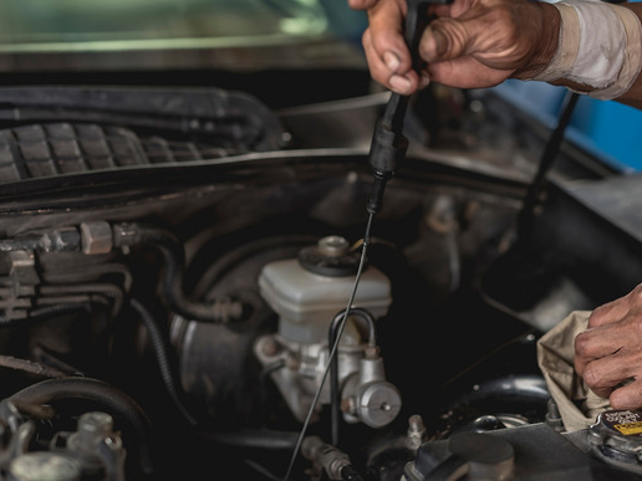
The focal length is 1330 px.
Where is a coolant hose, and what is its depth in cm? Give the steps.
Pixel: (91, 394)
Opposite edges: (19, 390), (151, 425)
Size in pixels = sqrt((151 - 19)^2 + (425 - 390)^2) = 137 px
Real size: about 9.6 cm
Depth = focal length * real size / size in pixels = 1330 * 9.6 / 137 = 93.2 cm
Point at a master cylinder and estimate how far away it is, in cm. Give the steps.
Pixel: (311, 323)
Opposite edges: (306, 249), (348, 420)
Size in pixels = sqrt((348 - 306)^2 + (420 - 249)^2) = 176 px
Real size: about 14.5 cm
Depth = focal length * real size / size in pixels = 1330 * 14.5 / 176 = 109.6 cm
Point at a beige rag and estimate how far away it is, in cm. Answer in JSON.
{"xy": [594, 405], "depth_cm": 99.3}
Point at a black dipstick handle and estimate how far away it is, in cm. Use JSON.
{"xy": [397, 103], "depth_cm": 92.3}
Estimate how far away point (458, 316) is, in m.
1.253
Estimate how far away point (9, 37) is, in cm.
131.0
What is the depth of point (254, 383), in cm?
115.9
